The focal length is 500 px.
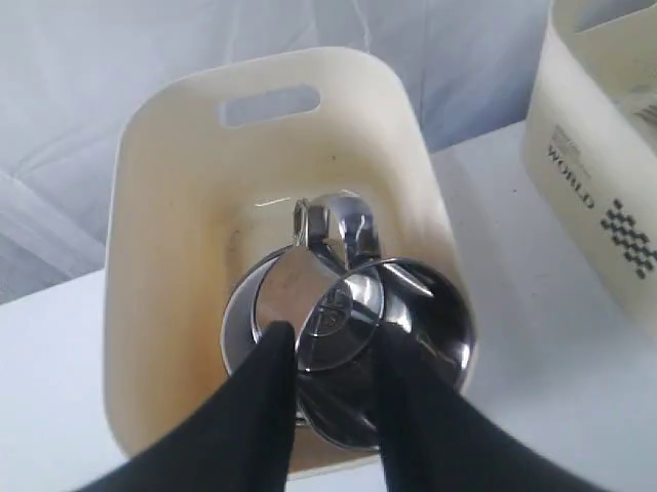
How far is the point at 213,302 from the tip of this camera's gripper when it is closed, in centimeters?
28.2

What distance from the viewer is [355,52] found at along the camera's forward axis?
0.31 meters

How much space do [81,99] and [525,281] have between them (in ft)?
1.17

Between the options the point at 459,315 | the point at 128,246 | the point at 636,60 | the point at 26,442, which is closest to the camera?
the point at 459,315

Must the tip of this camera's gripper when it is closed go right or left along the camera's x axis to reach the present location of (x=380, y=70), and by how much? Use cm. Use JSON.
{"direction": "right", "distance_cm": 3.1}

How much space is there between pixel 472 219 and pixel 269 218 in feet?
0.55

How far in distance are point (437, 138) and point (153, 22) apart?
0.28 meters

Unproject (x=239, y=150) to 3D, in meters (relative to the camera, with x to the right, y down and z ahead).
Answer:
(-0.064, -0.054, 0.371)

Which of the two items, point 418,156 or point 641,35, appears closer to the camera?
point 418,156

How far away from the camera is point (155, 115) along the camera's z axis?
303mm

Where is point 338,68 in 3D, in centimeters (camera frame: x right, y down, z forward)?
(0.7, -9.9, 32.2)

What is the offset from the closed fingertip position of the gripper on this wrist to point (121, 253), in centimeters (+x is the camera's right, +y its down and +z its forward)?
(-10.6, -1.6, 13.9)

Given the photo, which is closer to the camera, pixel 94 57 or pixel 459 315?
pixel 459 315

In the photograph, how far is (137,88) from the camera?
1.253 feet

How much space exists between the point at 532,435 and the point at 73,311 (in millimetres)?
429

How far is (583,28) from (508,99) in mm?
108

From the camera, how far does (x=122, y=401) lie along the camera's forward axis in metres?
0.23

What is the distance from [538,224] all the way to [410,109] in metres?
0.18

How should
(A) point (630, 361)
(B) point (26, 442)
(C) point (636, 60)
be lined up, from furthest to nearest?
(C) point (636, 60) > (B) point (26, 442) > (A) point (630, 361)

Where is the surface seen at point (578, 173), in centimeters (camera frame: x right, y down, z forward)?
(16.8, -3.3, 34.1)

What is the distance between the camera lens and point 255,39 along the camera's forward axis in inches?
14.97

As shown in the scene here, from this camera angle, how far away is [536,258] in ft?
1.29

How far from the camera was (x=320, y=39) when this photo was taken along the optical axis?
0.40 m

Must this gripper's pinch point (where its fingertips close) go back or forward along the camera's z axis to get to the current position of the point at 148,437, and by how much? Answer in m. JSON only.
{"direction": "back", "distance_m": 0.048}

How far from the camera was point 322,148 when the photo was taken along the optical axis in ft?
1.28

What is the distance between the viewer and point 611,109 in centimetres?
28.4

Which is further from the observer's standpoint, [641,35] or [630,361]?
[641,35]
